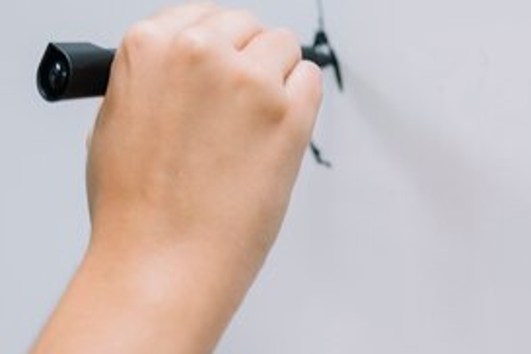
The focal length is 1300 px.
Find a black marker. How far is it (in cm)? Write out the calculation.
Location: (96, 65)
Endpoints: (37, 72), (333, 53)
Apparent span = √((333 − 37)² + (72 − 53)²) = 297 px
Real span ≈ 11.0 cm
Depth = focal length × real span / apparent span = 1300 × 11.0 / 297 = 48.1 cm
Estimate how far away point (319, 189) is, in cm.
58.5
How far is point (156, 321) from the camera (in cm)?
43.0
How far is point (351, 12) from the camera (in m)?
0.576
